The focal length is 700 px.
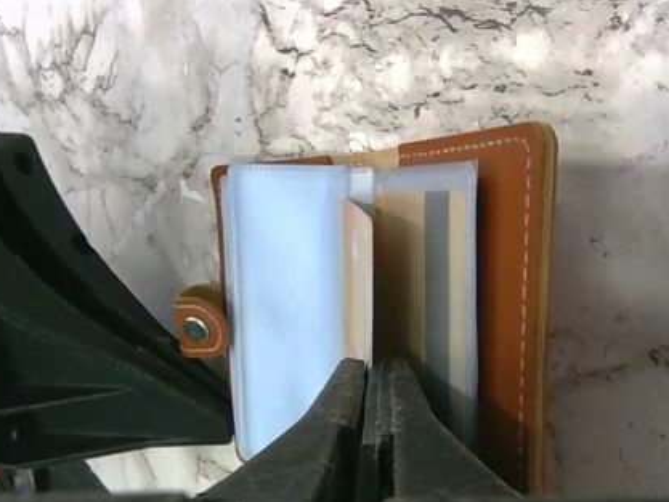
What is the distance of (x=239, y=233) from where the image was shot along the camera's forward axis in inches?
8.53

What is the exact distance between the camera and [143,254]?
0.305 metres

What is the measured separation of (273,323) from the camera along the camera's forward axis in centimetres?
21.3

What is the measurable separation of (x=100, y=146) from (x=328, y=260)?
0.605 feet

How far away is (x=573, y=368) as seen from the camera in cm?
14.5

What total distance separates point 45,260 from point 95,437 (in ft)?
0.205

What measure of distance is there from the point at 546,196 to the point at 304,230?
0.289 feet

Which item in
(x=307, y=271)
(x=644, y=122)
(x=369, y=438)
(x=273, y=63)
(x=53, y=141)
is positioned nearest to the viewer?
(x=369, y=438)

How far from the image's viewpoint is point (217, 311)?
8.98 inches

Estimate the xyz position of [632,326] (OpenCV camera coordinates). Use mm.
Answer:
(60, 15, 134)

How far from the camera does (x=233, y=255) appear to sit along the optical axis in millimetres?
221

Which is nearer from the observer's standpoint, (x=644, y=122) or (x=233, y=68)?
(x=644, y=122)

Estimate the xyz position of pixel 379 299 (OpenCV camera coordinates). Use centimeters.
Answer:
(1.1, 1.1, 15.7)

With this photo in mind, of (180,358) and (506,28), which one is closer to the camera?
(506,28)

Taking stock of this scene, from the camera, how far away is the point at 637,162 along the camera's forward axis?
0.429 feet

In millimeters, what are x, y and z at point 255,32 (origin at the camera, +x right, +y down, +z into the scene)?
(-24, -69, 227)

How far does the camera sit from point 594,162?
138mm

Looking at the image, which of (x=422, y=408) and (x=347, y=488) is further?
(x=422, y=408)

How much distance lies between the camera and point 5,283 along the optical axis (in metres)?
0.217

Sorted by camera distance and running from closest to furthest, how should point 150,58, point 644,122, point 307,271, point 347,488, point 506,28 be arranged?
point 347,488
point 644,122
point 506,28
point 307,271
point 150,58

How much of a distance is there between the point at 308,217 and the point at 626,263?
0.085 m

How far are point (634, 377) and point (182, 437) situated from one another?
0.160 m

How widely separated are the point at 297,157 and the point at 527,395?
11.5 cm
